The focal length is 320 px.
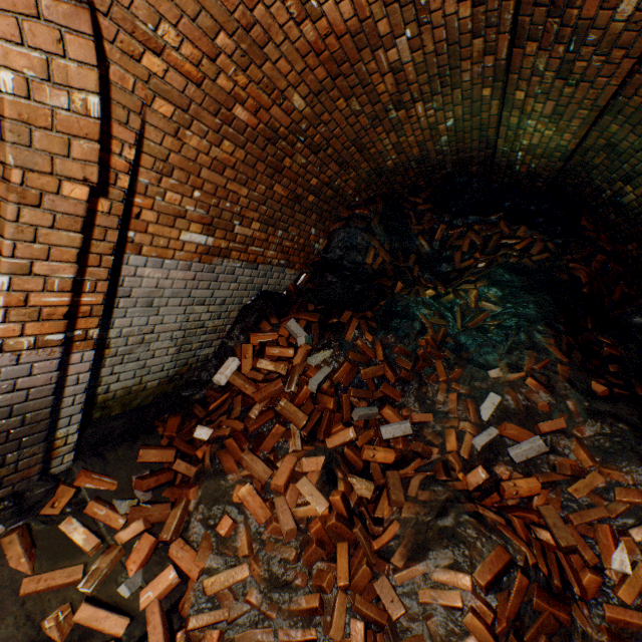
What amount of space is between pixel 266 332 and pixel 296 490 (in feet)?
5.50

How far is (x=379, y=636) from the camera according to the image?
2262 millimetres

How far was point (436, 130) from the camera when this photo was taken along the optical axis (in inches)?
157

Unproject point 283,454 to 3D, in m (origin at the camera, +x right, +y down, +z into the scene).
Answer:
(-0.35, 1.26, 3.02)

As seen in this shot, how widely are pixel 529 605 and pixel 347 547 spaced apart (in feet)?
4.22

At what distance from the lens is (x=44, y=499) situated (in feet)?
7.66

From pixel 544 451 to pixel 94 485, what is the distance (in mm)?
3983

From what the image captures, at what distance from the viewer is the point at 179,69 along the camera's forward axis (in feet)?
6.71

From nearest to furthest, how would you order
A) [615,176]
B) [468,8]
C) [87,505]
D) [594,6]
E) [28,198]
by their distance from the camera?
1. [28,198]
2. [594,6]
3. [468,8]
4. [87,505]
5. [615,176]

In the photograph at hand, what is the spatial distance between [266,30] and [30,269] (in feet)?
6.89

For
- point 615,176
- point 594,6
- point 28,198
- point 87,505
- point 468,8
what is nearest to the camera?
point 28,198

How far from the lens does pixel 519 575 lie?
223cm

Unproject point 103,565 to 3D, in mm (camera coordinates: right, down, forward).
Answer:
(-1563, 1758, 2311)

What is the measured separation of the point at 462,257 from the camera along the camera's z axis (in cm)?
527

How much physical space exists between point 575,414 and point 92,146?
4.32 m

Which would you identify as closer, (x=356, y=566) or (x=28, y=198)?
(x=28, y=198)

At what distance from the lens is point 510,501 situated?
297 cm

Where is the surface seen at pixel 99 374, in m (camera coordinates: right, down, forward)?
(-1.88, 0.46, 2.73)

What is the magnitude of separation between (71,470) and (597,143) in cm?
592

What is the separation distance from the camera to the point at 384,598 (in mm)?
2430

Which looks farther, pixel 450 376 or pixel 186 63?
pixel 450 376

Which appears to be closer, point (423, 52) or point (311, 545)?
point (311, 545)

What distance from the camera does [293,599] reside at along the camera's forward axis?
2.27 m
